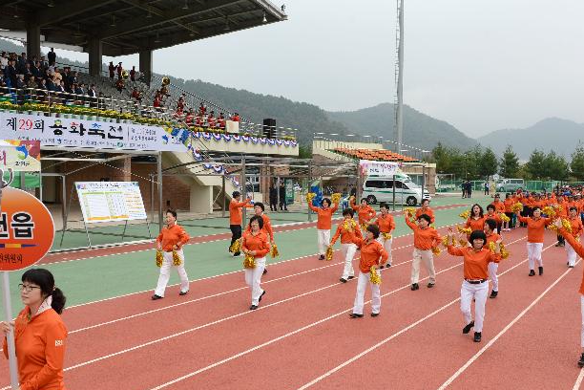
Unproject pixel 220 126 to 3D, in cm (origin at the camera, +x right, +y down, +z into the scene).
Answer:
(-436, -417, 3446)

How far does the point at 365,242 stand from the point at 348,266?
3.49 meters

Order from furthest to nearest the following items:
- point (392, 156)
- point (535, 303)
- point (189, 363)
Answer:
1. point (392, 156)
2. point (535, 303)
3. point (189, 363)

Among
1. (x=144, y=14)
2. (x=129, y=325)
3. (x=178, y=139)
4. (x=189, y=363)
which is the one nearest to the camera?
(x=189, y=363)

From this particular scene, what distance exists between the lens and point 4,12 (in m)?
32.6

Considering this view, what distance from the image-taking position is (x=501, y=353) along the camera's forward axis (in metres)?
7.75

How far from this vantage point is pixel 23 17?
3365 cm

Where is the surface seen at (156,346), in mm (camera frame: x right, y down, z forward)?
(-1895, 2121, 7792)

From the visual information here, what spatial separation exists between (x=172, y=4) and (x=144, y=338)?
2811 cm

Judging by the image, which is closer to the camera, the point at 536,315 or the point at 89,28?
the point at 536,315

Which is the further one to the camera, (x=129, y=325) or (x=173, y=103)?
(x=173, y=103)

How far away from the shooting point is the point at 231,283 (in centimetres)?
1234

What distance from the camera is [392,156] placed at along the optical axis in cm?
4616

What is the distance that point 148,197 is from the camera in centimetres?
3105

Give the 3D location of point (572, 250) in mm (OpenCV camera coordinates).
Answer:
(7350, 1472, 14935)

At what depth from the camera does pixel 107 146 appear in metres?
23.9

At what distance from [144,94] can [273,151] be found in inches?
360

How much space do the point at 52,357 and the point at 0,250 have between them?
0.96 metres

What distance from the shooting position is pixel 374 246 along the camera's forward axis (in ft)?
30.0

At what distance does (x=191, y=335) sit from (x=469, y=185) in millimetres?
47051

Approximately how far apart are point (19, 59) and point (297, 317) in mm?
22839

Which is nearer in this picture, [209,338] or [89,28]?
[209,338]

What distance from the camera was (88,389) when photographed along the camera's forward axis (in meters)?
6.24
